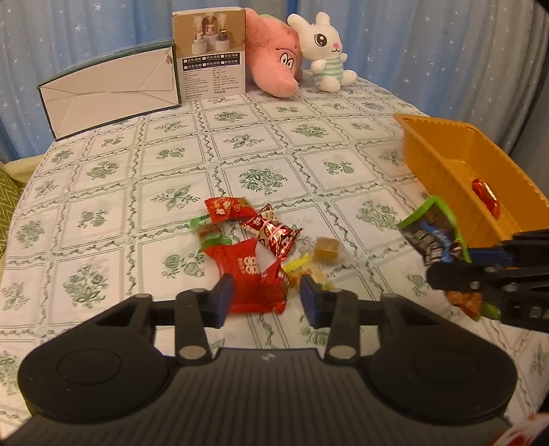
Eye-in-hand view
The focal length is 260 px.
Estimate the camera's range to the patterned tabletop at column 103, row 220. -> 0.242 m.
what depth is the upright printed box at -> 0.406 m.
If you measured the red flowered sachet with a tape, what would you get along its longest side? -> 0.044 m.
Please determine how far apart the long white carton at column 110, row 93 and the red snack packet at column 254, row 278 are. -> 0.425 m.
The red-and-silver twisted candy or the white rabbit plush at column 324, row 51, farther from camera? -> The white rabbit plush.
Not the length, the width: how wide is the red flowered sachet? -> 0.023 m.
